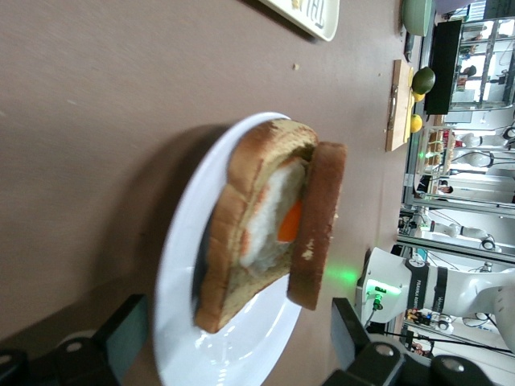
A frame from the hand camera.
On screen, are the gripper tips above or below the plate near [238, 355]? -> The gripper tips appear above the plate near [238, 355] in the picture.
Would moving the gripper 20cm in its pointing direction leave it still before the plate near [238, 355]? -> No.
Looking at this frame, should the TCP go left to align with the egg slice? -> No.
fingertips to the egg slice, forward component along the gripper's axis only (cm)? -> Approx. 4.7cm.
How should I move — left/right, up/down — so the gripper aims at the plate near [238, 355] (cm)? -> 0.7cm left and 6.9cm down, roughly.
